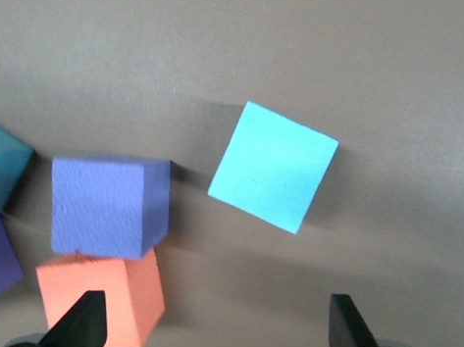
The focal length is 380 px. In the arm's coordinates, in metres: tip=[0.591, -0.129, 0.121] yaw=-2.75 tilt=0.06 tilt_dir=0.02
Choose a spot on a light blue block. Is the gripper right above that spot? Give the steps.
Light blue block: pixel (274, 166)
Going straight down, the gripper lands at: (238, 239)
Gap right in the picture ≈ 0.026 m
Gap up in the picture ≈ 0.060 m
Picture right, in the arm's axes = (cos(yaw), sin(yaw)) = (cos(-2.75), sin(-2.75)) = (-0.924, -0.382)
Picture up, in the arm's axes = (-sin(yaw), cos(yaw)) = (0.382, -0.924)
Move = gap right × picture right + gap up × picture up = 0.026 × (-0.924, -0.382) + 0.060 × (0.382, -0.924) = (-0.001, -0.065) m
Goal = tip + move = (0.591, -0.129) + (-0.001, -0.065) = (0.590, -0.194) m
Length of the move = √((-0.001)² + (-0.065)²) = 0.065 m
Lined up (within 0.02 m)? 0.065 ≥ 0.02, so no
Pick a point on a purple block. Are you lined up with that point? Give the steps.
Purple block: pixel (110, 206)
Going straight down, the gripper lands at: (238, 239)
Gap right in the picture ≈ -0.075 m
Gap up in the picture ≈ 0.035 m
Picture right, in the arm's axes = (cos(yaw), sin(yaw)) = (cos(-2.75), sin(-2.75)) = (-0.924, -0.382)
Picture up, in the arm's axes = (-sin(yaw), cos(yaw)) = (0.382, -0.924)
Move = gap right × picture right + gap up × picture up = -0.075 × (-0.924, -0.382) + 0.035 × (0.382, -0.924) = (0.083, -0.004) m
Goal = tip + move = (0.591, -0.129) + (0.083, -0.004) = (0.674, -0.133) m
Length of the move = √(0.083² + (-0.004)²) = 0.083 m
Lined up (within 0.02 m)? 0.083 ≥ 0.02, so no
